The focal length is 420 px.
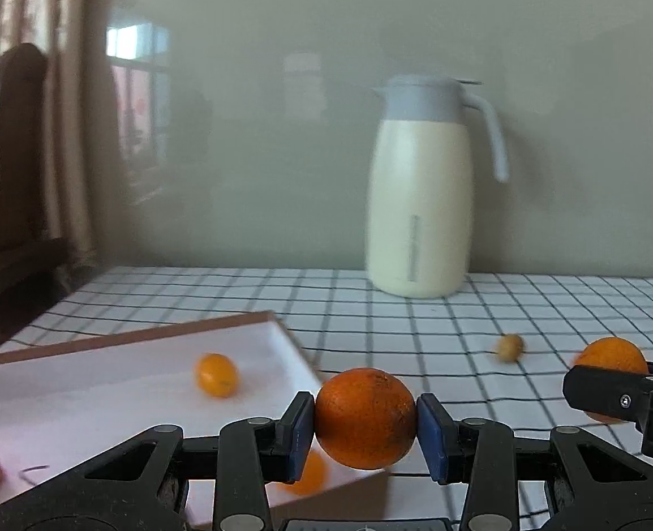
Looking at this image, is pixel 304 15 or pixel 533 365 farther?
pixel 304 15

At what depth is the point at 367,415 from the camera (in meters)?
0.125

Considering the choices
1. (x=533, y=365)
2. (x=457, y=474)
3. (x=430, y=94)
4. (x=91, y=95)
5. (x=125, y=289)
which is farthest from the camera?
(x=91, y=95)

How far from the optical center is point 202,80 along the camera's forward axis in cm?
58.8

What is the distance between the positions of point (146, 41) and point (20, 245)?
37.2 cm

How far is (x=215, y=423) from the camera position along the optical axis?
11.13 inches

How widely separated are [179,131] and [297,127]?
7.43 inches

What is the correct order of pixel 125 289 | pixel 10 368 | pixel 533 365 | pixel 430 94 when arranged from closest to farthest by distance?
pixel 10 368, pixel 533 365, pixel 430 94, pixel 125 289

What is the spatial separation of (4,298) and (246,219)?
0.393 m

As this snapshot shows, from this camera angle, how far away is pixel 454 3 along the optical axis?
520mm

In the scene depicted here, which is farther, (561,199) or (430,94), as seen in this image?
(561,199)

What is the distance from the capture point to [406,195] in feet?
1.557

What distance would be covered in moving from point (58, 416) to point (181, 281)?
0.318 metres

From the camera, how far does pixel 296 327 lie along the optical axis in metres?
0.438

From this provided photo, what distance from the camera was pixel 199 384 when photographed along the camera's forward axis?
307mm

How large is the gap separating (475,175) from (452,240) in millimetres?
157

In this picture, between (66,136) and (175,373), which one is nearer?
(175,373)

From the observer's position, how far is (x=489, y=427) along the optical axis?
3.65 inches

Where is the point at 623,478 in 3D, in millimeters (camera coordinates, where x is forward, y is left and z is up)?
(65, -62, -44)

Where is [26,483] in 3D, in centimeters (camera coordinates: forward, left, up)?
(20.2, 20.7, -13.7)

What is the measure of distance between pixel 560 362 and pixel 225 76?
22.91 inches

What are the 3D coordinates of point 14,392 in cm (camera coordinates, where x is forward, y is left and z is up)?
(28.4, 27.7, -10.1)

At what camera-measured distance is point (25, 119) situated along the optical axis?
0.520 meters
